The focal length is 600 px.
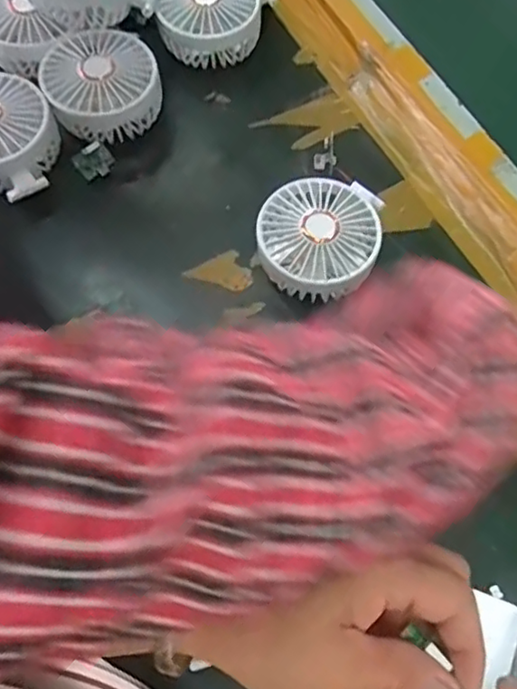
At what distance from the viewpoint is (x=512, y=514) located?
0.38 m

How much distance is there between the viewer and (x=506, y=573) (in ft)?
1.20

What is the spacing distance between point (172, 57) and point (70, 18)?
8.4cm

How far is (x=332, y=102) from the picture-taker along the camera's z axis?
1.717 ft

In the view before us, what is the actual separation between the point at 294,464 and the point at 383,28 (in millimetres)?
492

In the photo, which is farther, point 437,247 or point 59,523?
point 437,247

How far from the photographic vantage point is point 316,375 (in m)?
0.18

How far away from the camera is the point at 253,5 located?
0.51 metres

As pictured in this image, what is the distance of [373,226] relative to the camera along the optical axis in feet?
1.39

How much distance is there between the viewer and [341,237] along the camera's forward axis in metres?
0.42

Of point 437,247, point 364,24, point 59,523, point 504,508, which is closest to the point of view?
point 59,523

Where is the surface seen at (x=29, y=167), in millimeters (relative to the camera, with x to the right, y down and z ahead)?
(-165, -129, 464)

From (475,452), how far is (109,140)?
0.42 m

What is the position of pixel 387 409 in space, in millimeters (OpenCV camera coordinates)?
(39, 19, 175)

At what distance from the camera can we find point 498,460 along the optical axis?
7.46 inches

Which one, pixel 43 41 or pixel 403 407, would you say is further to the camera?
pixel 43 41

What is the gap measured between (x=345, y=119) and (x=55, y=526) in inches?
18.52

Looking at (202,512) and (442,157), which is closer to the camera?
(202,512)

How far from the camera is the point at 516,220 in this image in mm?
447

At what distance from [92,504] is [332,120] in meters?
0.46

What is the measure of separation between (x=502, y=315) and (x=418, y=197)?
0.31m

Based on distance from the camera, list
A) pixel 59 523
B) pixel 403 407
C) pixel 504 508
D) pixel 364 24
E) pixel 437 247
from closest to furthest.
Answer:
pixel 59 523, pixel 403 407, pixel 504 508, pixel 437 247, pixel 364 24

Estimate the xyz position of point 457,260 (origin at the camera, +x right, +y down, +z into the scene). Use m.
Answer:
(0.160, -0.067, 0.464)
